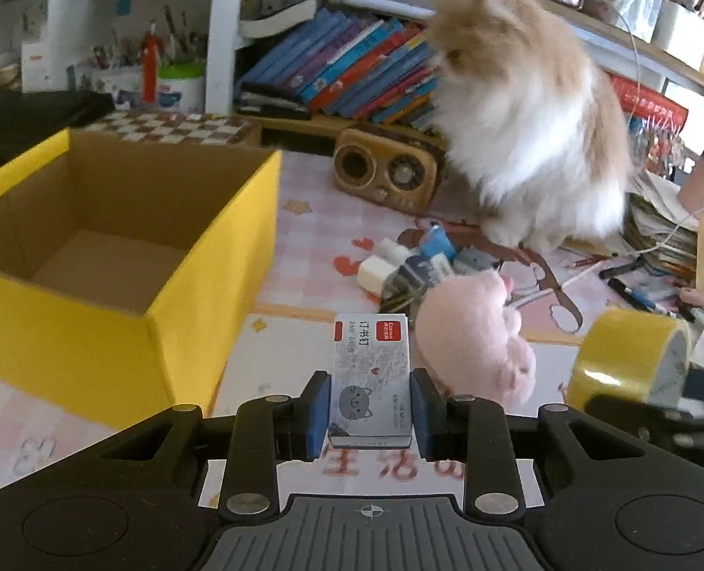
I want to know how far pixel (335, 42) is from the camera. Answer in a sentence.
Answer: The scene depth at pixel (335, 42) is 61.7cm.
How far into the scene is pixel (462, 235), counting from the camera? Answer in a sentence.
Answer: In camera coordinates, pixel (462, 235) has a depth of 50.9cm.
How far is pixel (135, 106) from me, looking through this camera? Answer in a sentence.
Answer: Along the camera's viewing axis, pixel (135, 106) is 68.4cm out.
Which is at less depth: pixel (640, 180) or pixel (464, 313)? Answer in a sentence.
Answer: Of pixel (464, 313) and pixel (640, 180), the one nearer the lens is pixel (464, 313).
Measure pixel (462, 235) to pixel (464, 313), straight line. Answer in a sentence.
Answer: Going straight from pixel (462, 235) to pixel (464, 313) covers 24.5cm.
please estimate depth for pixel (699, 274)
Answer in a sentence.
Answer: Pixel (699, 274) sits 46.2cm from the camera.
Say the depth of pixel (302, 107). Answer in a sentence.
Answer: The camera is separated from pixel (302, 107) by 66.1cm.
